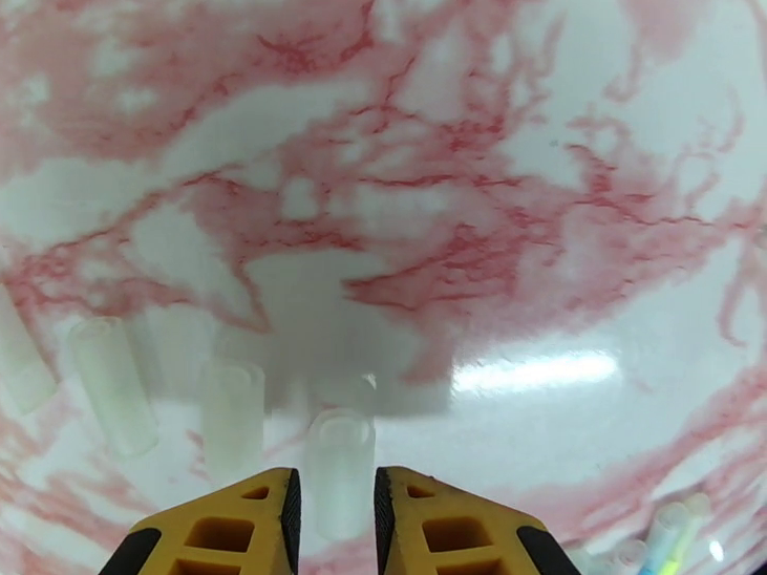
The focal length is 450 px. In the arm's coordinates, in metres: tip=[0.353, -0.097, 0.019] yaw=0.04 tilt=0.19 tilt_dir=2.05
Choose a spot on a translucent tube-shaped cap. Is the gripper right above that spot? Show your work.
Translucent tube-shaped cap: pixel (11, 347)
Where the gripper would land: (352, 439)
Error right in the image ≈ -0.095 m
Error up in the image ≈ 0.021 m
Image right, in the arm's axes = (cos(yaw), sin(yaw)) = (cos(0.04), sin(0.04)) = (0.999, 0.040)
Image up, in the arm's axes = (-sin(yaw), cos(yaw)) = (-0.040, 0.999)
Move = error right × image right + error up × image up = -0.095 × (0.999, 0.040) + 0.021 × (-0.040, 0.999) = (-0.096, 0.017) m
Goal = tip + move = (0.353, -0.097) + (-0.096, 0.017) = (0.257, -0.080) m
Length of the move = √((-0.096)² + 0.017²) = 0.097 m
Lined up (within 0.02 m)? 0.097 ≥ 0.02, so no
